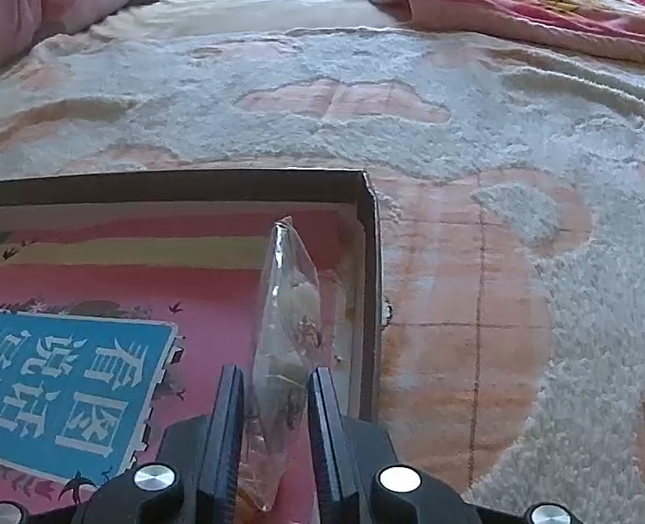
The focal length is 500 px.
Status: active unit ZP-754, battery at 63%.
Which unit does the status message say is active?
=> ZP-754
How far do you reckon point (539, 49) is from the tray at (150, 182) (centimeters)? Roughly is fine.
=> 52cm
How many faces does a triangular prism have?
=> Five faces
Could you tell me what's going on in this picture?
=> A black two-fingered gripper is closing around a clear plastic packet at the edge of a dark-rimmed tray with a colourful printed base, which rests on a fluffy peach-and-white cover.
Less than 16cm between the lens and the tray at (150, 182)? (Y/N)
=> N
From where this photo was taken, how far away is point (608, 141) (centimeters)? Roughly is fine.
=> 35cm
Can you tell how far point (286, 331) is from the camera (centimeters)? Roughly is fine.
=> 12cm
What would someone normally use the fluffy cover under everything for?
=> It is normally used to cover a bed and keep someone warm.
